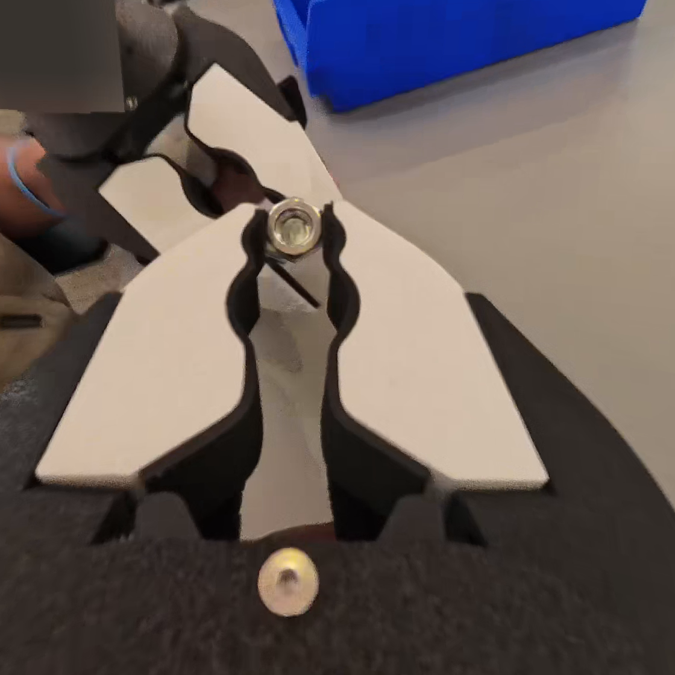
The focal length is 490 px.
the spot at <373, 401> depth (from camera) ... 7.7 cm
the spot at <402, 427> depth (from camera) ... 7.4 cm
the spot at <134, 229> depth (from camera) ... 16.8 cm
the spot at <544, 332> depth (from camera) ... 26.1 cm
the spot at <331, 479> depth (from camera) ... 23.8 cm
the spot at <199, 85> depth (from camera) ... 16.6 cm
